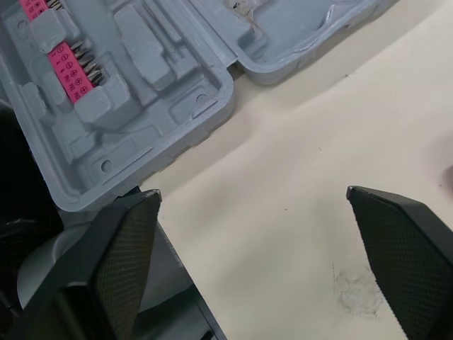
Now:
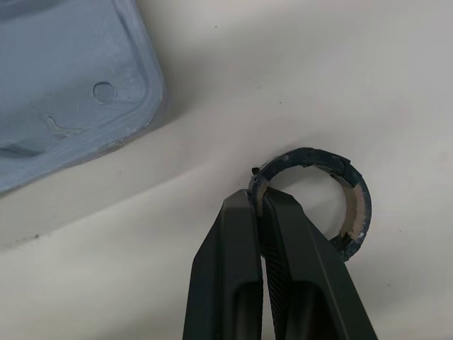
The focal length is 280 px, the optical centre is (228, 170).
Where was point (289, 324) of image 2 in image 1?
on the gripper
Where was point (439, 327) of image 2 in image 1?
out of view
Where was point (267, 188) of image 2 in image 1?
out of view
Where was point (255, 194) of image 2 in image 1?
out of view
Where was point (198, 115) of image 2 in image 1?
out of view
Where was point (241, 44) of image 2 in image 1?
out of view
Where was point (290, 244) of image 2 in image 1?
out of view
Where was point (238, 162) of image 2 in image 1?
out of view
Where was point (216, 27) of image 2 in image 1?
out of view
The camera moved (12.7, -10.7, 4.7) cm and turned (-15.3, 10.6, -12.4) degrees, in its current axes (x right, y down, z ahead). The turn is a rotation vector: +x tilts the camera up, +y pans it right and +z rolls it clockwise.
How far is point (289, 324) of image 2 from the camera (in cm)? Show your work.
Same point in image 1: it moves with the camera, so can't triangulate
Depth ≈ 6.3 cm
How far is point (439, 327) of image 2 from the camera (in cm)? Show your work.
Same point in image 1: out of view, so can't triangulate
Depth ≈ 10.5 cm
